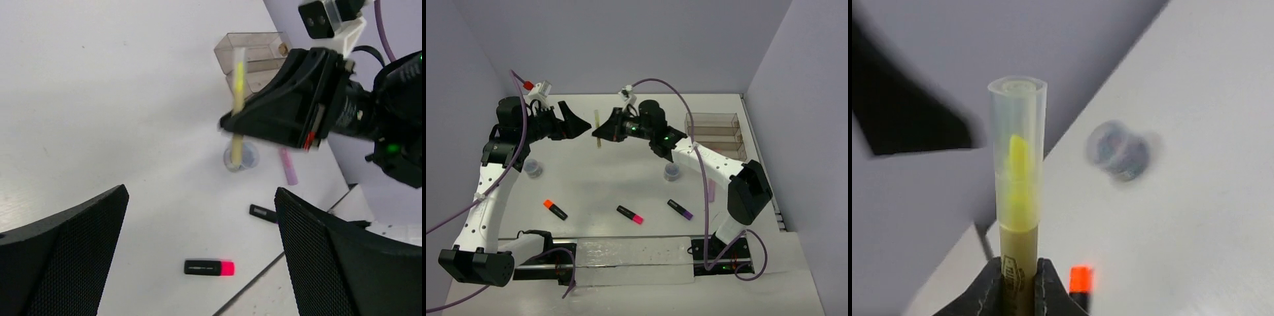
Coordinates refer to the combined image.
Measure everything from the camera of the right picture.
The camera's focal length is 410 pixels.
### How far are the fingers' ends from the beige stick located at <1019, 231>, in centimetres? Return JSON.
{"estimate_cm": 3.6}

